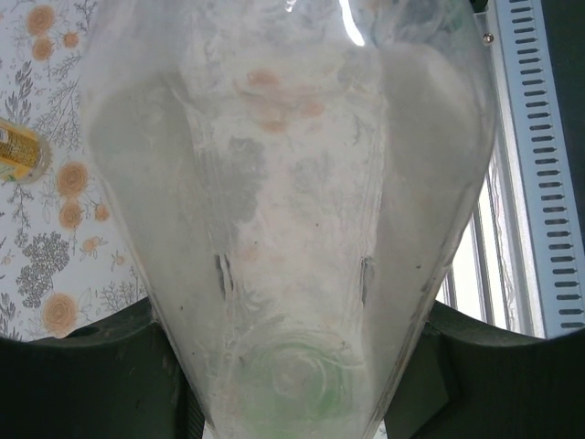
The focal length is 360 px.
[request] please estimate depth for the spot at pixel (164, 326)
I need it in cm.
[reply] about 8.5 cm
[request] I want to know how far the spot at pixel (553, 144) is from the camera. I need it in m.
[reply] about 0.325 m
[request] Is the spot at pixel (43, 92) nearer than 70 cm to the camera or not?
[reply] yes
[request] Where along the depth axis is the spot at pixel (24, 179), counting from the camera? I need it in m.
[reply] about 0.404 m
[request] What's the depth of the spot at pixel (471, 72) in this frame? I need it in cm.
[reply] about 33.5 cm
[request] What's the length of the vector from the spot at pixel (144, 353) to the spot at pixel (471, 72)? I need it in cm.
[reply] about 37.0 cm
